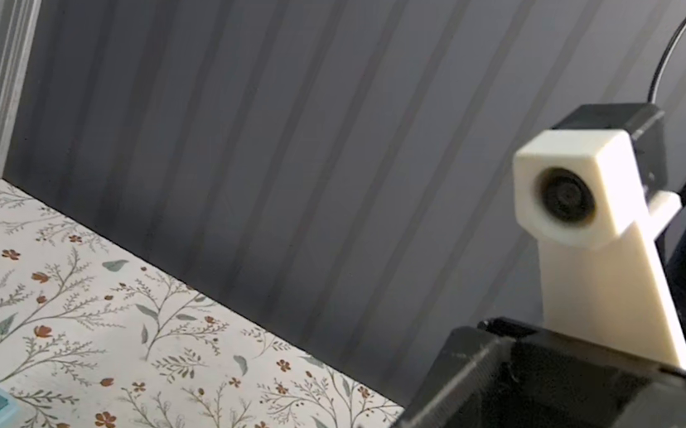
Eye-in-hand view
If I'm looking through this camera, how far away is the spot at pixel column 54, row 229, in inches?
Estimated at 24.8 inches.

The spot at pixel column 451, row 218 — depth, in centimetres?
Looks like 62.4 centimetres.

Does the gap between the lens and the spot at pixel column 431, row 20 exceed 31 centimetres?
yes

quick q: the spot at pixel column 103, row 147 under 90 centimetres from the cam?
yes

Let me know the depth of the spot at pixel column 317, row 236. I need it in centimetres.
Its depth is about 66.3 centimetres.

